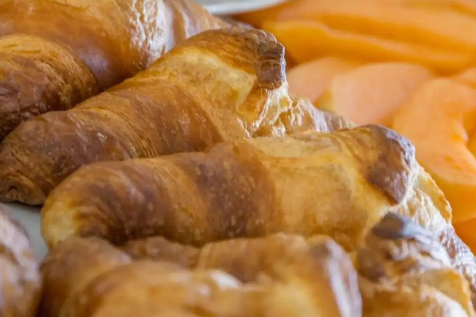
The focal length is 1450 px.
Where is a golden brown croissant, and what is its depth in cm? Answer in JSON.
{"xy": [161, 112], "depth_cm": 41.9}
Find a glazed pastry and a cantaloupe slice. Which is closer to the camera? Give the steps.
Glazed pastry: pixel (256, 191), depth ≈ 39.2 cm
Cantaloupe slice: pixel (362, 46), depth ≈ 58.2 cm
Comparison: 39.2 < 58.2
Closer: glazed pastry
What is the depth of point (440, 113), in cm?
53.0
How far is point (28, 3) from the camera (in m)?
0.444
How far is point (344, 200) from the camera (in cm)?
39.3
